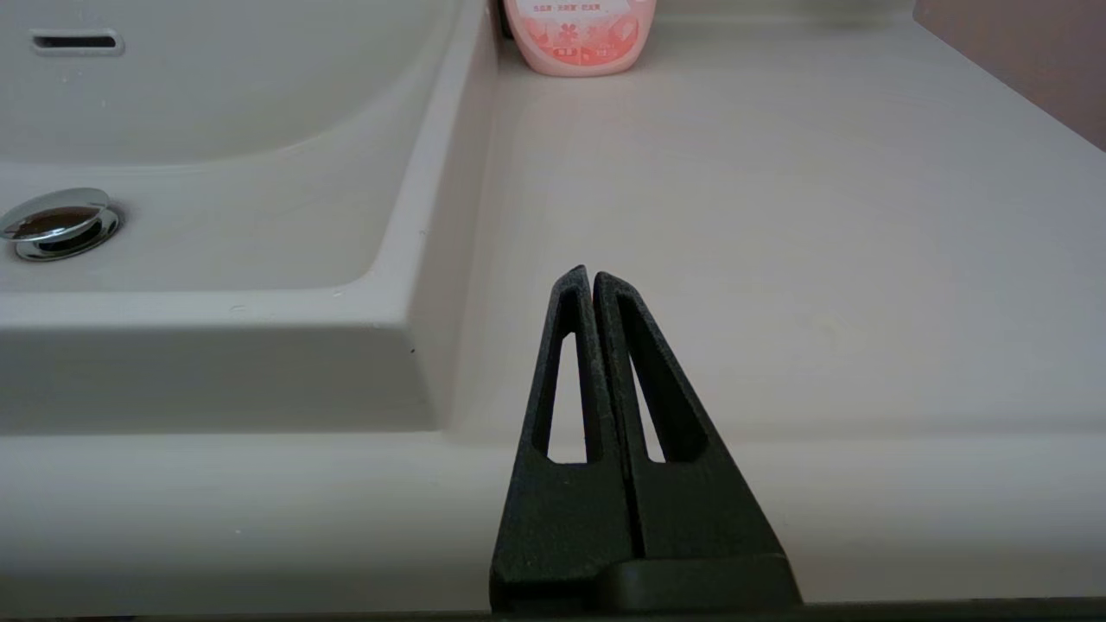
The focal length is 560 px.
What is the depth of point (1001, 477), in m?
0.185
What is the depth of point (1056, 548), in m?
0.174
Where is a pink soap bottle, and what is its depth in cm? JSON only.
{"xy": [578, 34], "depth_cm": 38.3}
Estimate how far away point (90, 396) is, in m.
0.183
